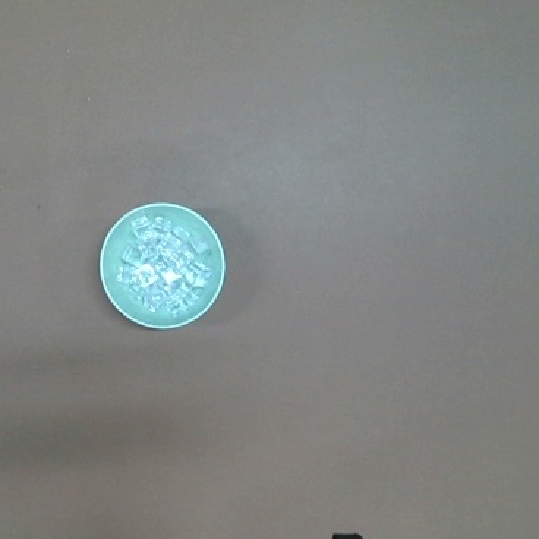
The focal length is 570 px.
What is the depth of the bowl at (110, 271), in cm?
62.4
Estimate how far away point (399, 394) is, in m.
0.688
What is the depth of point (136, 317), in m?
0.631
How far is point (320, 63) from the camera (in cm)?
62.4
